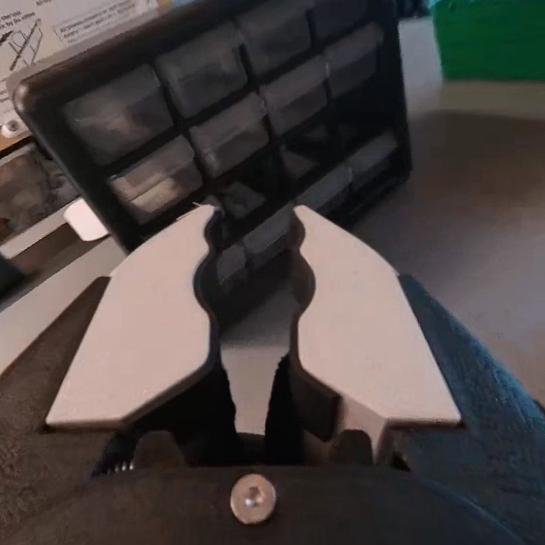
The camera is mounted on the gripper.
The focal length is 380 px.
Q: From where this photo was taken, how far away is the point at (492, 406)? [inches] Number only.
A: 2.7
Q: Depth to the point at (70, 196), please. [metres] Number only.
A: 2.311
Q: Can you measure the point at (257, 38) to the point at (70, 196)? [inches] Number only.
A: 97.2
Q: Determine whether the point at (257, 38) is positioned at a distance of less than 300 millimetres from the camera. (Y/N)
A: Y
